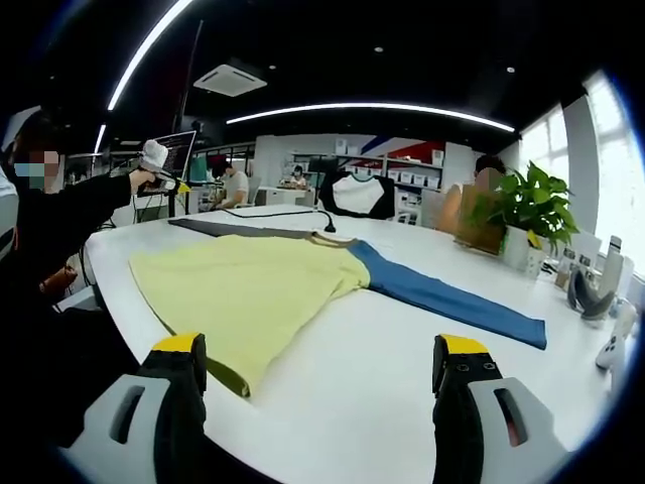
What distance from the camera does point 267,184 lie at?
6.025m

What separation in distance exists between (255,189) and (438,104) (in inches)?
132.96

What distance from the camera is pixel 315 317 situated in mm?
223

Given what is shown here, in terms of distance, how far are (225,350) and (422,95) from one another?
160.96 inches

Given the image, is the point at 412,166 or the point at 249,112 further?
the point at 412,166

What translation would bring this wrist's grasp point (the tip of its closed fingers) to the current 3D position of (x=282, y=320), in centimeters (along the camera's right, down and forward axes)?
(-5.0, 2.5, 7.7)

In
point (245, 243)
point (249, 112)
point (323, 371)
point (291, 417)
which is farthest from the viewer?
point (249, 112)

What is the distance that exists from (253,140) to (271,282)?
22.724 feet

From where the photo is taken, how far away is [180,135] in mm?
739

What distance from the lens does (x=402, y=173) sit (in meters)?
4.632

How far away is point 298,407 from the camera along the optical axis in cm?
11.0

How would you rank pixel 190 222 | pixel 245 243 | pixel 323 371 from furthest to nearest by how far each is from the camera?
pixel 190 222
pixel 245 243
pixel 323 371

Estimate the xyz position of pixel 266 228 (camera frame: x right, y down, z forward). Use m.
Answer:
(-0.150, -0.037, 0.583)

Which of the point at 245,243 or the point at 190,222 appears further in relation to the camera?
the point at 190,222

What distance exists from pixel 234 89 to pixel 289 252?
3.698 meters

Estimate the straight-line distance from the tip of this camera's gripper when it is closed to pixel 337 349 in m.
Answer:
0.064

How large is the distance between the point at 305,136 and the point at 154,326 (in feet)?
19.972

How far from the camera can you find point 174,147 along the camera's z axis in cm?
74.2

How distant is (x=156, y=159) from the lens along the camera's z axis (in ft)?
1.257

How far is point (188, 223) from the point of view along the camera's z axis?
57.8cm

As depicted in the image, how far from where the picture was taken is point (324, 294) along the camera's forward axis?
262mm

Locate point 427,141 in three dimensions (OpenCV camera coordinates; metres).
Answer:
(2.648, -2.456, 4.343)

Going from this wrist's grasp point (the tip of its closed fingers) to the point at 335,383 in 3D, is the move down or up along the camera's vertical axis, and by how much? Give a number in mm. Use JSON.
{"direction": "down", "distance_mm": 52}

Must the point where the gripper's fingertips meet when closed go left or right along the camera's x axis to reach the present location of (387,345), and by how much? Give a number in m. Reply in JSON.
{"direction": "right", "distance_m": 0.054}

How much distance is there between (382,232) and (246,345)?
68.5 cm

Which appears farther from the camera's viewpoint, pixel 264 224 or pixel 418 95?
pixel 418 95

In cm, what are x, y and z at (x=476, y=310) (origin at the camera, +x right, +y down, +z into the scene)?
(22.8, 10.0, 23.8)
